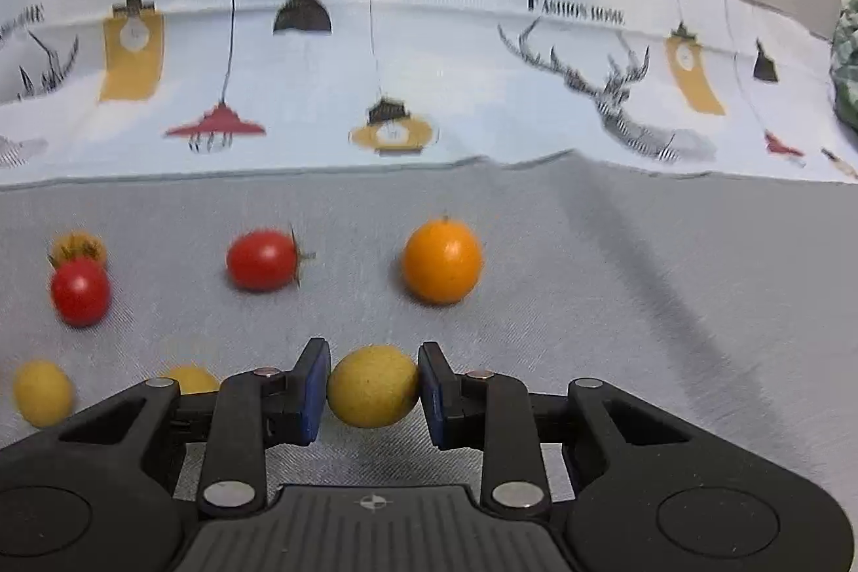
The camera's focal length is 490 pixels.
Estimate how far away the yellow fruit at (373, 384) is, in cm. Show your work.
Real size ≈ 2.3 cm
Opposite edges: (373, 344), (373, 428)
Apparent size = 428 − 344 = 84 px
Depth = focal length × real size / apparent size = 490 × 2.3 / 84 = 13.4 cm
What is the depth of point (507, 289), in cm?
23.1
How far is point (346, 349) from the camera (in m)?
0.199
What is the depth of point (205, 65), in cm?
41.3
